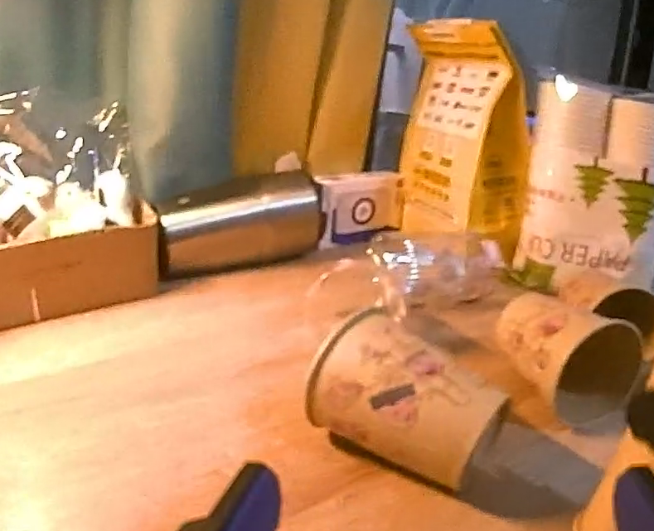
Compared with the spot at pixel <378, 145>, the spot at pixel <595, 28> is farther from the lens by 88.8 centimetres.
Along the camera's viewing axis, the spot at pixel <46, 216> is 39.4 centimetres out.
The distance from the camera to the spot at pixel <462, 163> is 50.9 centimetres.
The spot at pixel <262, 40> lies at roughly 46.2 centimetres from the camera.
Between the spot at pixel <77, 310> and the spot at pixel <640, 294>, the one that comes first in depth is the spot at pixel <640, 294>.
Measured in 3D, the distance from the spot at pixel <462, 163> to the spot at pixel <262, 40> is 23.8 centimetres.
